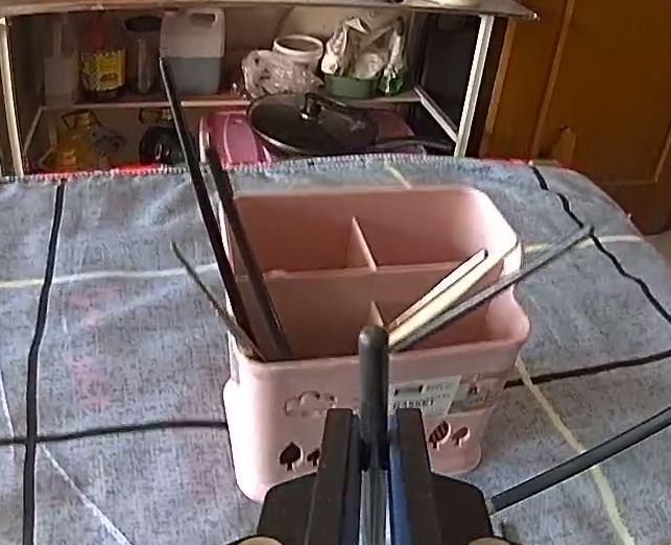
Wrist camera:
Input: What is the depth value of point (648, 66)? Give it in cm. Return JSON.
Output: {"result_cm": 157.1}
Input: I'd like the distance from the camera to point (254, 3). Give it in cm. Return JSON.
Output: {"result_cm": 115.8}
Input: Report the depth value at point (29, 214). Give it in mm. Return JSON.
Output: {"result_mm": 529}
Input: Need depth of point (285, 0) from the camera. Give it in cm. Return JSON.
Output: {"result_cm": 117.0}
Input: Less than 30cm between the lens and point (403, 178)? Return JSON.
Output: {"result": false}
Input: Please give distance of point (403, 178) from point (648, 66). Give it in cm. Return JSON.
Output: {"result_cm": 131.8}
